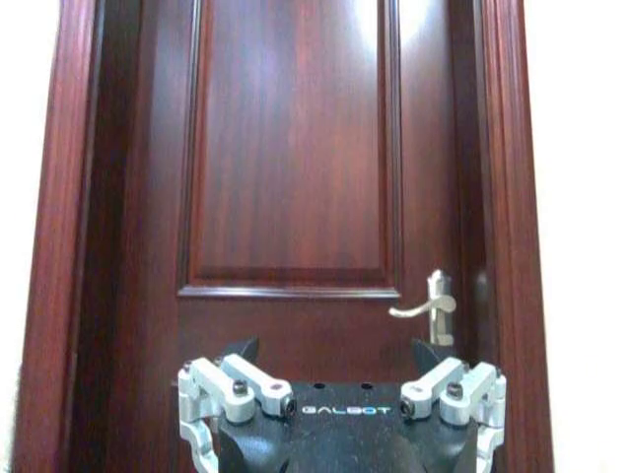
Is it the case that pixel x=7, y=206 is closer to the camera than pixel x=576, y=230?
[1] Yes
[2] No
[2]

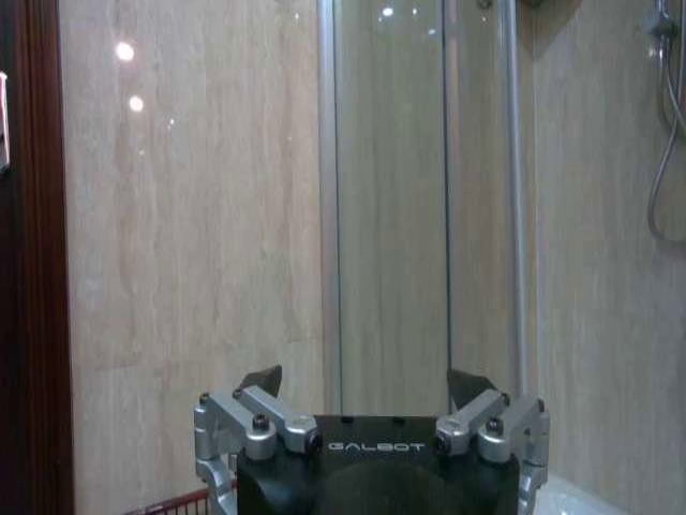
Is it the case that pixel x=456, y=117 is closer to the camera than pixel x=659, y=403?
[1] No
[2] Yes
[2]

